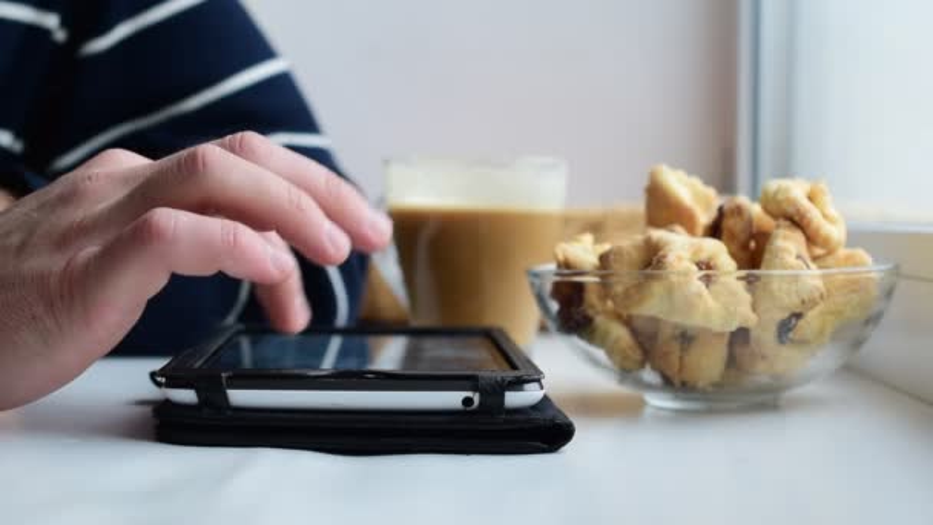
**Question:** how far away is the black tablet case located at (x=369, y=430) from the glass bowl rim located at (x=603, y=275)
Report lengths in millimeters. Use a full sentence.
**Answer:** The vector from the glass bowl rim located at (x=603, y=275) to the black tablet case located at (x=369, y=430) has a length of 110 millimeters.

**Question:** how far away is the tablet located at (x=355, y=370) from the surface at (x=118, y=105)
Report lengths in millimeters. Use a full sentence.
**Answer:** The vector from the surface at (x=118, y=105) to the tablet located at (x=355, y=370) has a length of 399 millimeters.

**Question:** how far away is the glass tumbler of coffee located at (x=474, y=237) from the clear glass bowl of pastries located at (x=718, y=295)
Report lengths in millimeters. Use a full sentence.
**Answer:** The vector from the clear glass bowl of pastries located at (x=718, y=295) to the glass tumbler of coffee located at (x=474, y=237) has a length of 252 millimeters.

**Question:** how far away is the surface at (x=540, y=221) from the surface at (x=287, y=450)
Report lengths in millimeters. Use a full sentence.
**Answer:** The vector from the surface at (x=287, y=450) to the surface at (x=540, y=221) has a length of 315 millimeters.

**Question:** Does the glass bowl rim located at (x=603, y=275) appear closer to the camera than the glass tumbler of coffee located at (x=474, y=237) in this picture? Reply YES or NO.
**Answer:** YES

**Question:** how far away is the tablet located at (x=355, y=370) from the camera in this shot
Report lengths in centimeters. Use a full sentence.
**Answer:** Seen from the camera, the tablet located at (x=355, y=370) lies at a depth of 50.2 centimeters.

